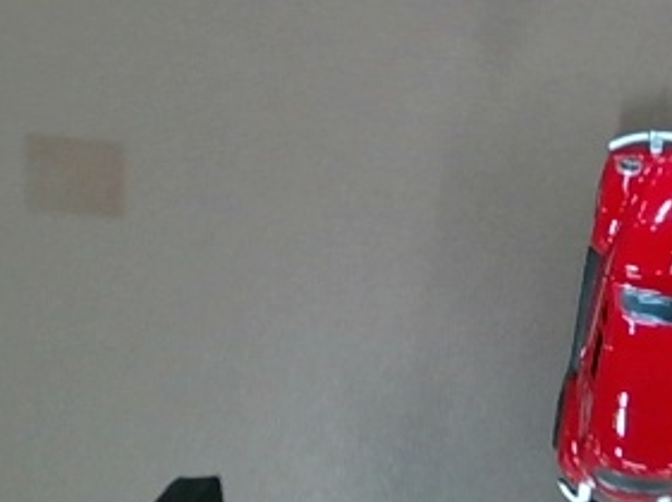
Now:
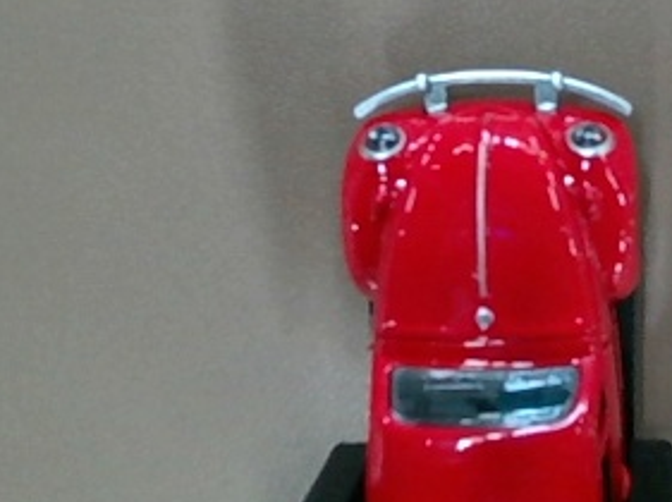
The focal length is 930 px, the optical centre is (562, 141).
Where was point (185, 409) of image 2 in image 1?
[449, 293]
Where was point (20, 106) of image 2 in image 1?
[400, 95]
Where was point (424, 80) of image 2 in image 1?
[653, 135]
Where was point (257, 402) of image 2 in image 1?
[494, 296]
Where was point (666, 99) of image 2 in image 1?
out of view
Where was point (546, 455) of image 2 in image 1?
out of view
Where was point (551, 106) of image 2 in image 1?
out of view
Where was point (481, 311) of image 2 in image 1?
out of view
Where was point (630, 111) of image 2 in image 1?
out of view
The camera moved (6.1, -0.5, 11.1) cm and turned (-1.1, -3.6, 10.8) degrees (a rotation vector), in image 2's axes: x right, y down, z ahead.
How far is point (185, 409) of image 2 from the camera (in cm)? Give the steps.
Same point in image 1: (449, 293)
Lens distortion: small
Corrected for the turn = (449, 293) rotated by (1.1, 3.6, -10.8) degrees = (536, 287)
Shift in x = 536 - 185 = 351 px
Pixels from centre = 536 - 562 = -26 px
Depth = (focal length × move right - pixels from centre × move ahead) / shift = (930 × 6.1 - (-26) × 11.1) / 351 = (5673 - (-288.6)) / 351 = 5961.6 / 351 = 17.0 cm
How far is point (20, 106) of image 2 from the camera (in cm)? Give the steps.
Same point in image 1: (400, 95)
Lens distortion: small
Corrected for the turn = (400, 95) rotated by (1.1, 3.6, -10.8) degrees = (452, 103)
Shift in x = 452 - 20 = 432 px
Pixels from centre = 452 - 562 = -110 px
Depth = (focal length × move right - pixels from centre × move ahead) / shift = (930 × 6.1 - (-110) × 11.1) / 432 = (5673 - (-1221)) / 432 = 6894 / 432 = 16.0 cm
